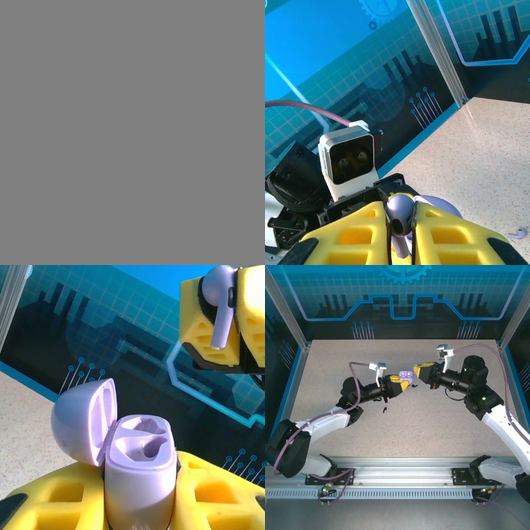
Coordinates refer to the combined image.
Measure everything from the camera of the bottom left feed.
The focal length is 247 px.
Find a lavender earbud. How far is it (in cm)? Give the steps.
Location: (220, 305)
Edges: (215, 348), (218, 265)
Span in the image = √((218 - 215)² + (348 - 265)²) = 83 px
True span ≈ 3.2 cm
Distance from the camera = focal length × true span / span in the image = 247 × 3.2 / 83 = 9.5 cm
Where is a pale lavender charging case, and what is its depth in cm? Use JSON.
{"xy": [139, 463], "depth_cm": 6.5}
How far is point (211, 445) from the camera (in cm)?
71.3
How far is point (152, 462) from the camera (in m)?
0.065
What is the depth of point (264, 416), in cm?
67.1
